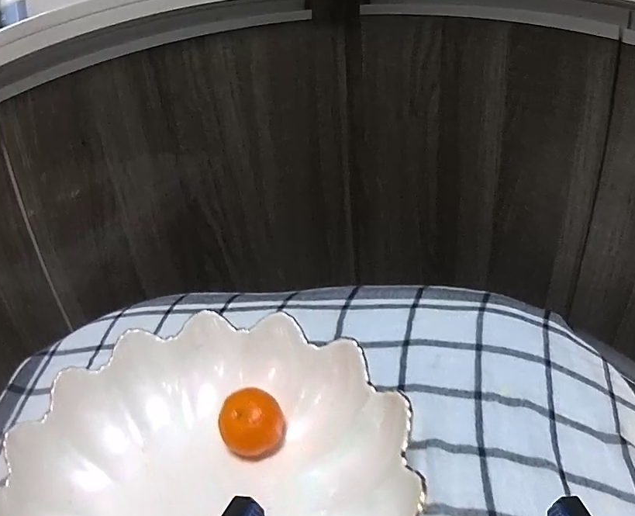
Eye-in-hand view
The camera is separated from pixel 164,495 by 292 millimetres.
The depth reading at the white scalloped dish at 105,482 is 302 millimetres.
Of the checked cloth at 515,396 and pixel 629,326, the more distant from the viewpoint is pixel 629,326.
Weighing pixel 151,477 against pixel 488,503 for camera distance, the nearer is pixel 488,503.
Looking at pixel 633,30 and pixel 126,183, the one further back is pixel 126,183.
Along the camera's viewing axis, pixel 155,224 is 575 millimetres out.
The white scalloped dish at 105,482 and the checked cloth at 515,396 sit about 321 millimetres from each other.
